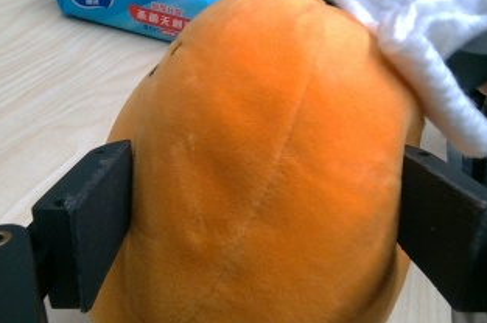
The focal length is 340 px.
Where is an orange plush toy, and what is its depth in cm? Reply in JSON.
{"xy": [262, 170], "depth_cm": 7.1}
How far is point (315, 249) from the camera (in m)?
0.071
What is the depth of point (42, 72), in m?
0.242
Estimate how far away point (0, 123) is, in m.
0.204
